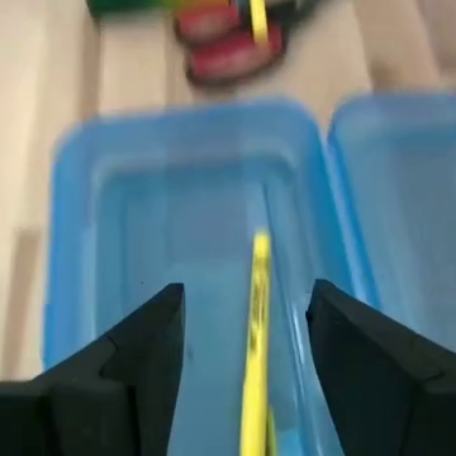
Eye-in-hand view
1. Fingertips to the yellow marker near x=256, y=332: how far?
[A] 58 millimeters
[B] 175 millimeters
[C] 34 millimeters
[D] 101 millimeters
[D] 101 millimeters
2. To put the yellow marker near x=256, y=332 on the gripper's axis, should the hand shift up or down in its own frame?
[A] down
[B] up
[A] down
